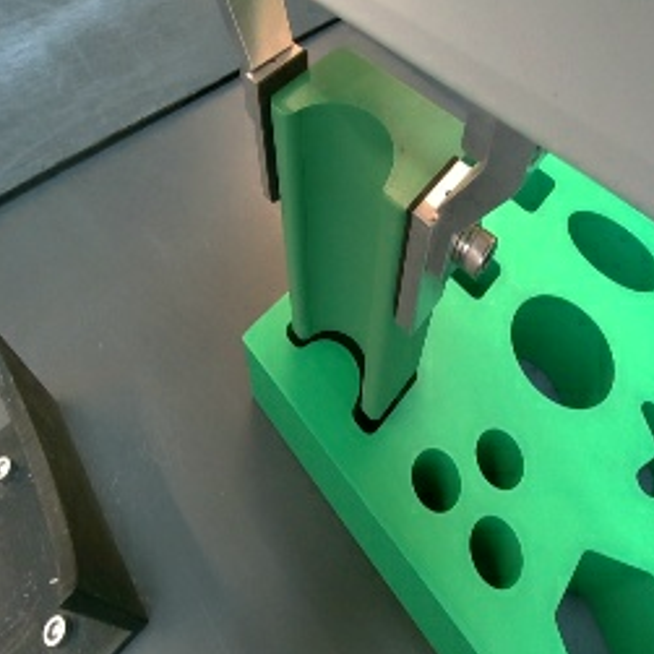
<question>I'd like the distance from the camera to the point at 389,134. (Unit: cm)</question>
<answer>approximately 12.4 centimeters</answer>
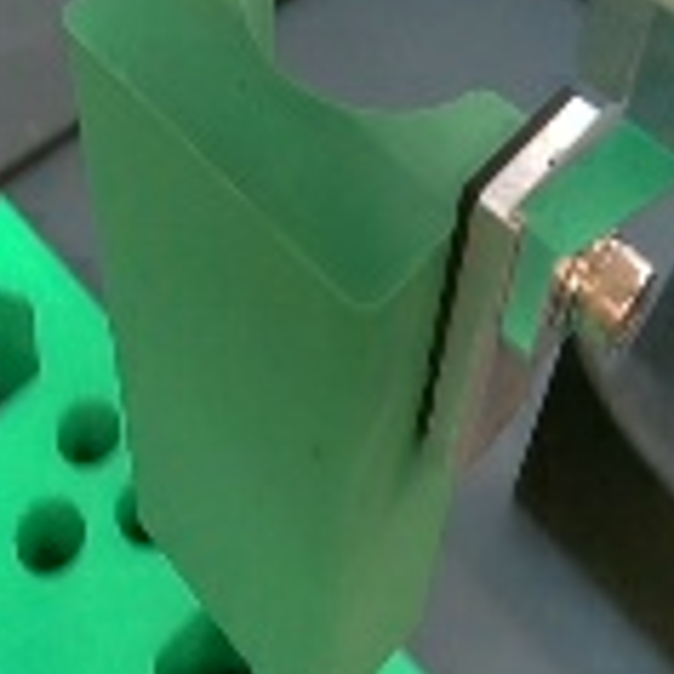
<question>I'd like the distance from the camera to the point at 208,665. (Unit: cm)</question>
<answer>approximately 28.1 centimeters</answer>
